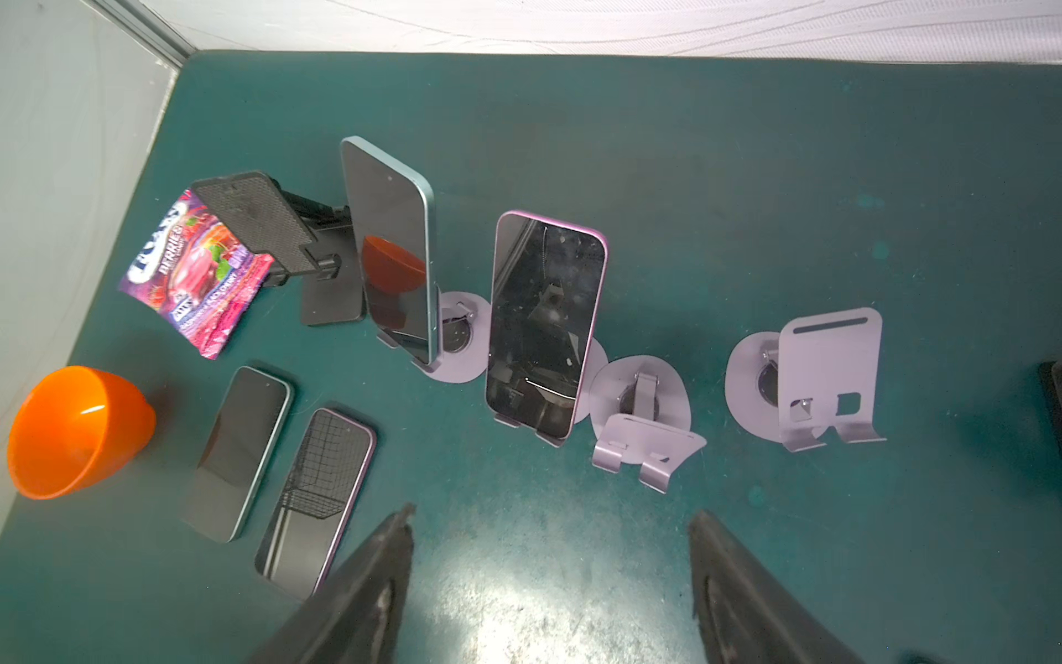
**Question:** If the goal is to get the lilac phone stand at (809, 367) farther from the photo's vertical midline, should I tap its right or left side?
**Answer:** Left.

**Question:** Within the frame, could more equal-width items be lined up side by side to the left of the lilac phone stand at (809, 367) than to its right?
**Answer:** Yes.

